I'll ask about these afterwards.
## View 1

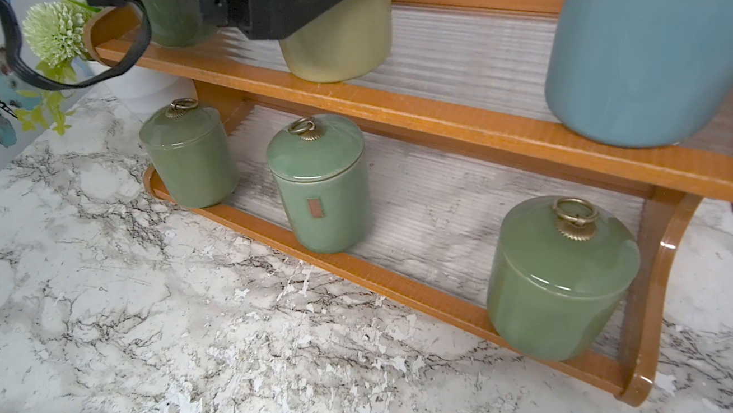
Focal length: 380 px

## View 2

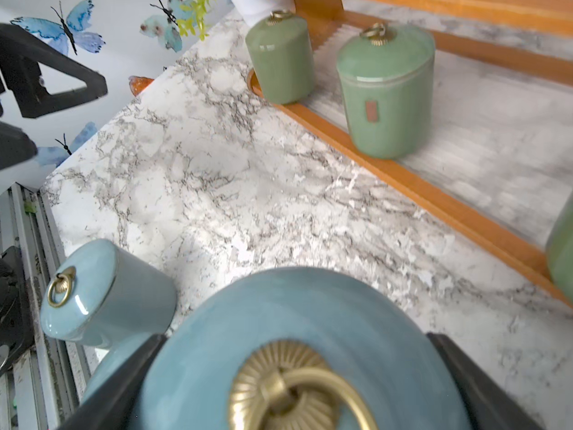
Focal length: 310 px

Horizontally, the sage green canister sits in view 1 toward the right.
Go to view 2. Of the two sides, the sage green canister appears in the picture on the right.
